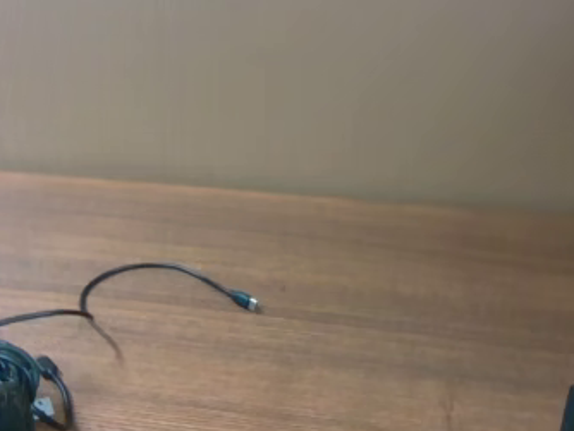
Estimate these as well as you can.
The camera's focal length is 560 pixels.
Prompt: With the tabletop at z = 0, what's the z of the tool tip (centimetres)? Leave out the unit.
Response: 18.6

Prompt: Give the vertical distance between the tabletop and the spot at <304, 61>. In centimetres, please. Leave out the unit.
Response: 14.5

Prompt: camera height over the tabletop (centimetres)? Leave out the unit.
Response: 25.9

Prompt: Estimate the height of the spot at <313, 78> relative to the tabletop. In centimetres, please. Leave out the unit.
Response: 12.7

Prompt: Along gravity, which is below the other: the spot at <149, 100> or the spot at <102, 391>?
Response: spot at <102, 391>

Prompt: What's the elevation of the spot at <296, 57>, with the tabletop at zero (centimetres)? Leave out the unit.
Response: 14.9

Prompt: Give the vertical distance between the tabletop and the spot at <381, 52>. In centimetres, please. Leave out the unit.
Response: 15.8

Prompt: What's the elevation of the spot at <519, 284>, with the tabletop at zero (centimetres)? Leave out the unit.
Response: 0.0

